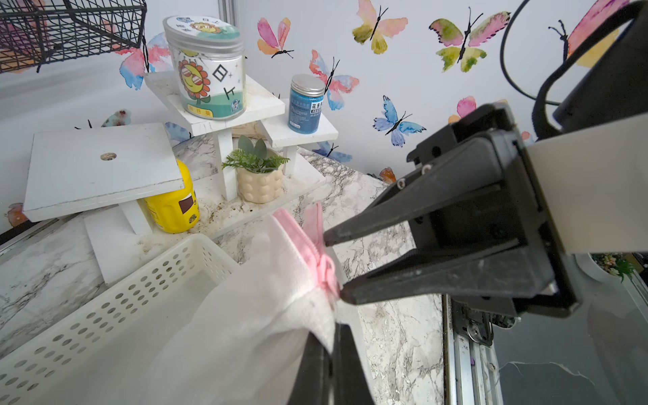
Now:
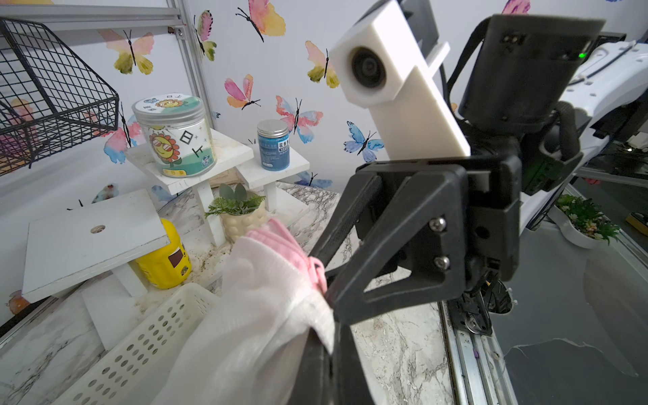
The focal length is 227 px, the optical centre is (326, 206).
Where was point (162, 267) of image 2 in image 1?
[171, 210]
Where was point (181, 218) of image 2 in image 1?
[192, 163]
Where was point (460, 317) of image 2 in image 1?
[463, 323]
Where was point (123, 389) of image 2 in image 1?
[120, 326]
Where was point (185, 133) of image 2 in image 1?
[220, 67]
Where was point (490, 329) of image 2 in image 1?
[490, 340]
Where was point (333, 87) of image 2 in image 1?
[378, 53]
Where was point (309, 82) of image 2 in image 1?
[352, 41]
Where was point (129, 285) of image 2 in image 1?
[134, 221]
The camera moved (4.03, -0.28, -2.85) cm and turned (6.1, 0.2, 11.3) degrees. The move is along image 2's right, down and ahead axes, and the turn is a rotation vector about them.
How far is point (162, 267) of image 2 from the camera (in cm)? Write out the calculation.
Same point in image 1: (171, 210)
Lens distortion: small
Corrected for the turn = (171, 210) rotated by (-6.1, -0.2, -11.3) degrees = (174, 265)
Shift in x = 174 - 162 = 12 px
Pixels from centre = 174 - 326 = -152 px
Depth = (focal length * move right - pixels from centre * move ahead) / shift = (227 * 4.03 - (-152) * (-2.85)) / 12 = (914.81 - 433.2) / 12 = 481.61 / 12 = 40.1 cm
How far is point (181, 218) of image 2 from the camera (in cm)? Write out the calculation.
Same point in image 1: (192, 163)
Lens distortion: small
Corrected for the turn = (192, 163) rotated by (-6.1, -0.2, -11.3) degrees = (189, 214)
Shift in x = 189 - 181 = 8 px, too small to triangulate
Estimated depth: about 60.1 cm
